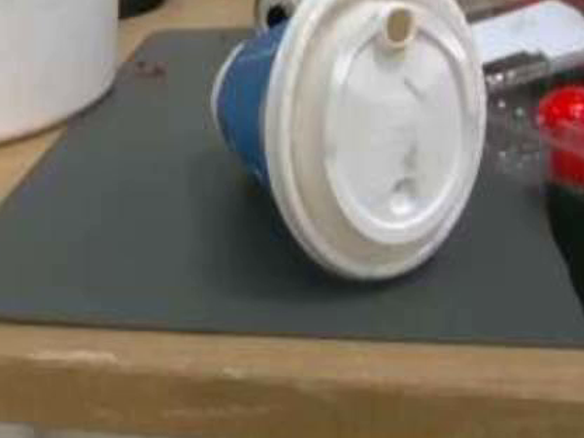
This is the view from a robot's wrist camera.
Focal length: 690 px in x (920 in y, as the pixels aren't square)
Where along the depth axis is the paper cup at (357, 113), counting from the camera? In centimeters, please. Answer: 24
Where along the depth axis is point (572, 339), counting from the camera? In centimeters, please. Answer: 24
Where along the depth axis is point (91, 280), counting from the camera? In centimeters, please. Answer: 27
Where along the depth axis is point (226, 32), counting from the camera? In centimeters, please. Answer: 59
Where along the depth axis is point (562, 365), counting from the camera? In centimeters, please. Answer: 23
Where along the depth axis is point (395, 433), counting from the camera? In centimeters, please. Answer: 23
